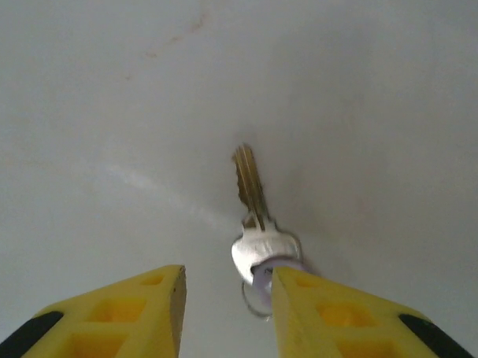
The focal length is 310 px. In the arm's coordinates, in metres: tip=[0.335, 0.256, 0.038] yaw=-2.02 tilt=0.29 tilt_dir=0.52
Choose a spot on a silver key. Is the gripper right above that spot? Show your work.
Silver key: at (261, 243)
Going straight down, the gripper lands at: (243, 242)
Gap right in the picture ≈ 0.007 m
Gap up in the picture ≈ 0.000 m
Picture right, in the arm's axes = (cos(yaw), sin(yaw)) = (cos(-2.02), sin(-2.02)) = (-0.434, -0.901)
Picture up, in the arm's axes = (-sin(yaw), cos(yaw)) = (0.901, -0.434)
Move = gap right × picture right + gap up × picture up = 0.007 × (-0.434, -0.901) + 0.000 × (0.901, -0.434) = (-0.003, -0.006) m
Target = tip + move = (0.335, 0.256) + (-0.003, -0.006) = (0.332, 0.250) m
Distance to move = √((-0.003)² + (-0.006)²) = 0.007 m
Lined up (within 0.02 m)? 0.007 < 0.02, so yes
